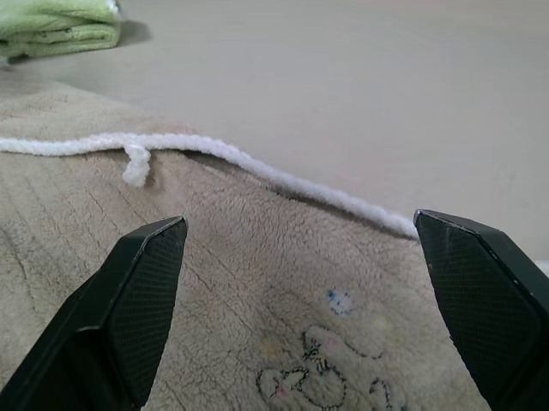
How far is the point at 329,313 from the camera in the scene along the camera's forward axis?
13.8cm

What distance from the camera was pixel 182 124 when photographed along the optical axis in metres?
0.232

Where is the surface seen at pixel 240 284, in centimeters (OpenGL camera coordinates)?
(-1.4, -3.4, -14.5)

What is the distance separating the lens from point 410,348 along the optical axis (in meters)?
0.126

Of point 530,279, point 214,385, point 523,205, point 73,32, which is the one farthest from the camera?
point 73,32

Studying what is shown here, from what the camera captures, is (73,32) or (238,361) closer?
(238,361)

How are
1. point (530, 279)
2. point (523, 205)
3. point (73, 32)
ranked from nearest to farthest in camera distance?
point (530, 279) → point (523, 205) → point (73, 32)

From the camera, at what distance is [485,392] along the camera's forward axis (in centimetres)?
7.0

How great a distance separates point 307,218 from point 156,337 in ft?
0.341

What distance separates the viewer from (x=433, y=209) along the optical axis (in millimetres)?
171

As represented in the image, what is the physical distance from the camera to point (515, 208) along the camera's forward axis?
0.169m

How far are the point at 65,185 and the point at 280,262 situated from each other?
145mm

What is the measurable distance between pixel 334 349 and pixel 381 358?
0.017 meters

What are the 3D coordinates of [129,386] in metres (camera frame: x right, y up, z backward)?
(-0.027, -0.035, -0.064)

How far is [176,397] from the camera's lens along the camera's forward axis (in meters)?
0.114

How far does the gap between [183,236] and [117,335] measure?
0.044 meters

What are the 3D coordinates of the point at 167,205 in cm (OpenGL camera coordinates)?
(-5.7, 0.0, -18.3)

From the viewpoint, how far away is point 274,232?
6.46 inches

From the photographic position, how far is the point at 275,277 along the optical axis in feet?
0.483

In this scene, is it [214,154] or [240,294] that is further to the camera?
[214,154]

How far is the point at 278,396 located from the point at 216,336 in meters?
0.031

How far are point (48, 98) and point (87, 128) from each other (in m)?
0.084

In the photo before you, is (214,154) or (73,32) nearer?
(214,154)
